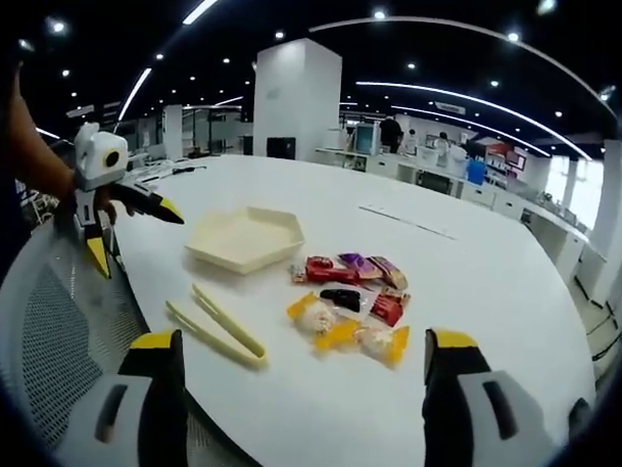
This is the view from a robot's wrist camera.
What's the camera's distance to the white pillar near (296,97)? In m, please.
Maybe 2.634 metres.
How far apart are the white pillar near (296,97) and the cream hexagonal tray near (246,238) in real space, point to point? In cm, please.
Roughly 297.1 centimetres in a straight line.
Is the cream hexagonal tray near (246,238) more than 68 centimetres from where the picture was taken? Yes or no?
no
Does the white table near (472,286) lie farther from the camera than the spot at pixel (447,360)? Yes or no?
yes
